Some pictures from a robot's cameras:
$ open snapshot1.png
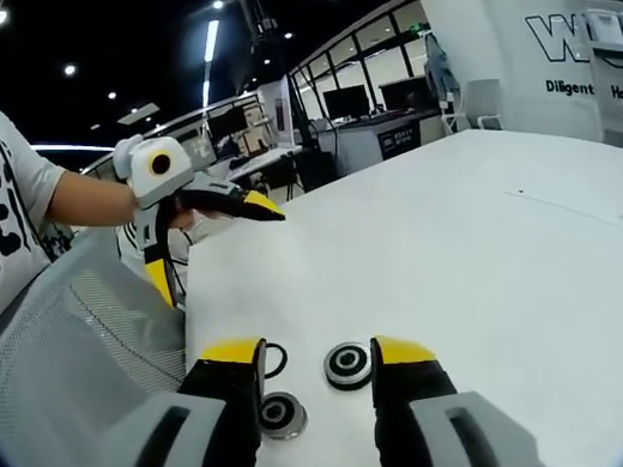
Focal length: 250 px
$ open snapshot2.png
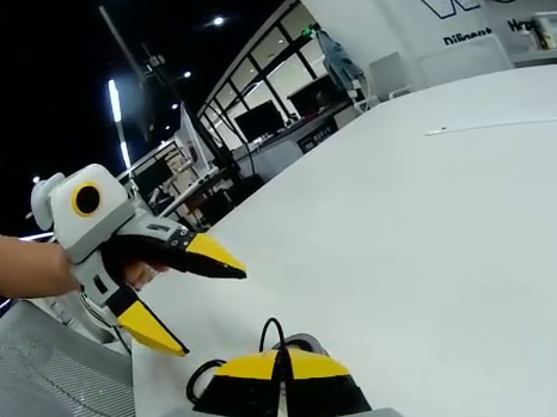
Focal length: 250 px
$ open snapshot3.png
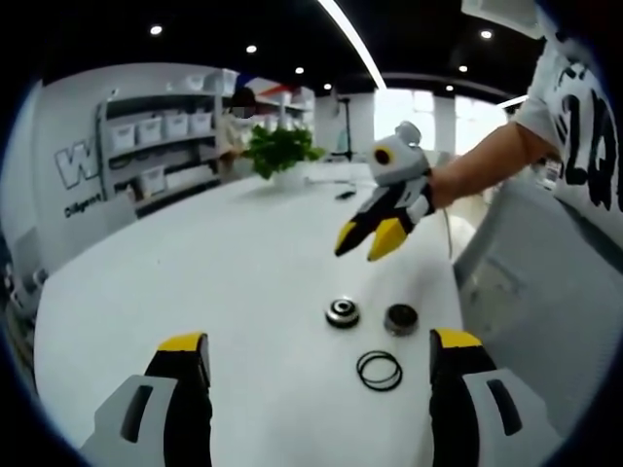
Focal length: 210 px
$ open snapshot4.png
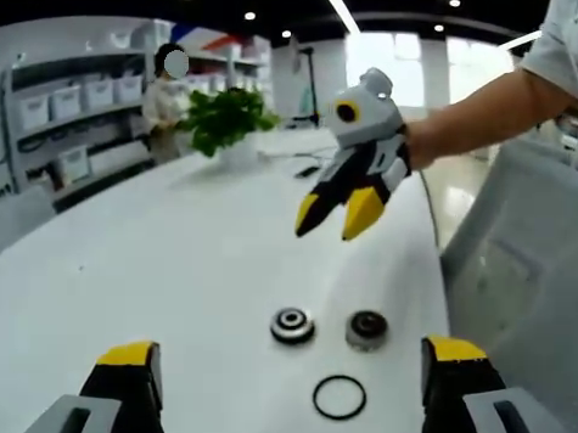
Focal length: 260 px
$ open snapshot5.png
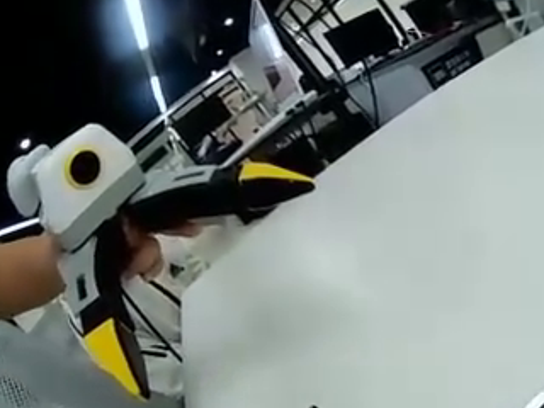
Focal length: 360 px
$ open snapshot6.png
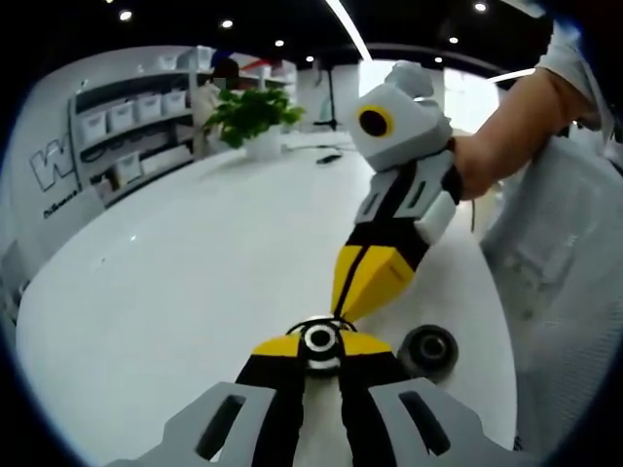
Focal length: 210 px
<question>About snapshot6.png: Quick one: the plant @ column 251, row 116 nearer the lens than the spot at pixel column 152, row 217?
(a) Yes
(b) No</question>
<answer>b</answer>
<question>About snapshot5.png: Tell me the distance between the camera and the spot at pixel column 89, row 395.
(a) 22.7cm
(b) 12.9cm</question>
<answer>a</answer>
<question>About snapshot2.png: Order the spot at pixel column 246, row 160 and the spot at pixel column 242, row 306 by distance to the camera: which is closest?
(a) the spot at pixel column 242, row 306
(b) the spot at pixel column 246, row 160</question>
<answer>a</answer>
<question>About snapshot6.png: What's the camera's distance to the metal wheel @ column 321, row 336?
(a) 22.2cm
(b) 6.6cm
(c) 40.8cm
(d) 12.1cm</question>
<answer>d</answer>
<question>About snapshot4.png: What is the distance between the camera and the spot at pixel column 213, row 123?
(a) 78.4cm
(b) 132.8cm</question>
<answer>a</answer>
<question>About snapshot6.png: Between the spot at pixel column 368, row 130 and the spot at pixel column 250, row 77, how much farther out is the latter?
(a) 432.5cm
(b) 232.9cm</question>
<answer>b</answer>
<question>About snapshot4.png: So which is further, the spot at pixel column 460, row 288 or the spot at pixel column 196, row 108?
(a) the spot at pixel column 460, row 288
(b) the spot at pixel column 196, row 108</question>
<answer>b</answer>
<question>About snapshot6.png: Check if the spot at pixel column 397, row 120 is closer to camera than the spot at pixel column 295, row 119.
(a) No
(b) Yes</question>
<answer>b</answer>
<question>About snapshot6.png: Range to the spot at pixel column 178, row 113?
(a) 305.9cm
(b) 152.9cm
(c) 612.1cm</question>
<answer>b</answer>
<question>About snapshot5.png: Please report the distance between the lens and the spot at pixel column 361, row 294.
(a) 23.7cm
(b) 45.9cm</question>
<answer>a</answer>
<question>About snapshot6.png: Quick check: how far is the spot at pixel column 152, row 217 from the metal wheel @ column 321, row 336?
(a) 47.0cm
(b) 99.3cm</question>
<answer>a</answer>
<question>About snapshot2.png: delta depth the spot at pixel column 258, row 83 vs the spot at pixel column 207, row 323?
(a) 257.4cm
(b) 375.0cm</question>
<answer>b</answer>
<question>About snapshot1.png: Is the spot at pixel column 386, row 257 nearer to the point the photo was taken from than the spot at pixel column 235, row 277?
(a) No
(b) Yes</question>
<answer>b</answer>
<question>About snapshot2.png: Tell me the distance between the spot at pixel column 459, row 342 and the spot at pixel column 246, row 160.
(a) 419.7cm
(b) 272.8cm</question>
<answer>b</answer>
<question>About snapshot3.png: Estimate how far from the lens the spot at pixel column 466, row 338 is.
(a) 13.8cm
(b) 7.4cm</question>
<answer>b</answer>
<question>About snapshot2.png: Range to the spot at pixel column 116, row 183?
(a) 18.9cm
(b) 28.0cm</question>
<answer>a</answer>
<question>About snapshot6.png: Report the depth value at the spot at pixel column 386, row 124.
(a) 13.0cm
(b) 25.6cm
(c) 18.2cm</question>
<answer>a</answer>
